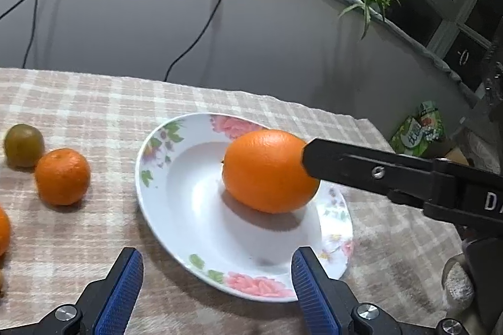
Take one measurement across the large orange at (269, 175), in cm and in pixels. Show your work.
Physical span ≈ 6.3 cm
Edges: (253, 131), (282, 212)
Span in the image = √((282 - 253)² + (212 - 131)²) = 86 px
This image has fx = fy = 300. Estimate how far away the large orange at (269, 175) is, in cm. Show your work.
Distance = focal length × physical span / span in the image = 300 × 6.3 / 86 = 22.0 cm
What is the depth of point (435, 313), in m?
0.234
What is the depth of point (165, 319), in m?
0.160
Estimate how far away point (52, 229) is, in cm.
17.5
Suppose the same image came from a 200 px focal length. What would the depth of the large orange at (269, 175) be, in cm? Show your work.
Distance = focal length × physical span / span in the image = 200 × 6.3 / 86 = 14.7 cm
